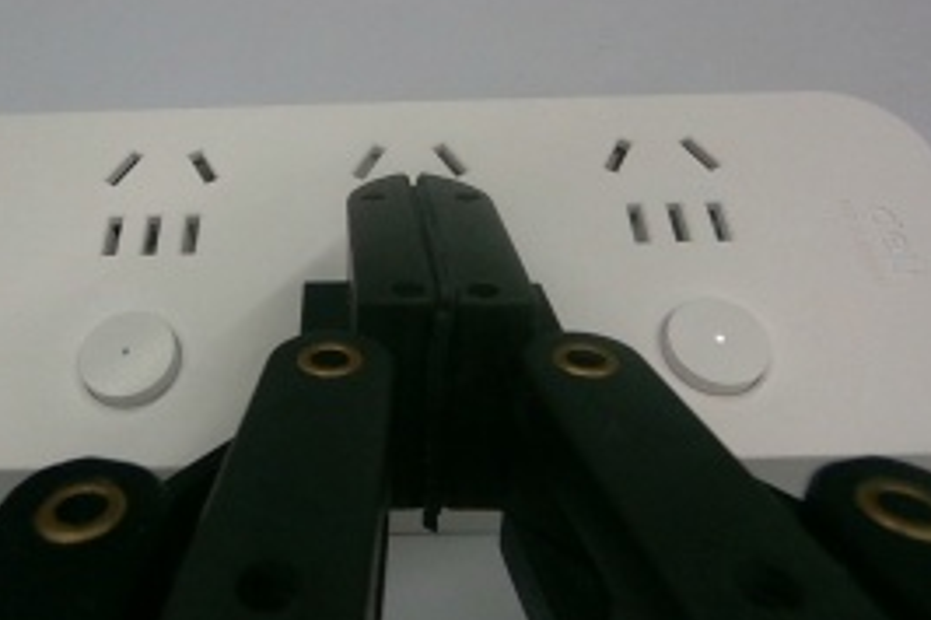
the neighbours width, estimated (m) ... 0.014
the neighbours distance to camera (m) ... 0.110
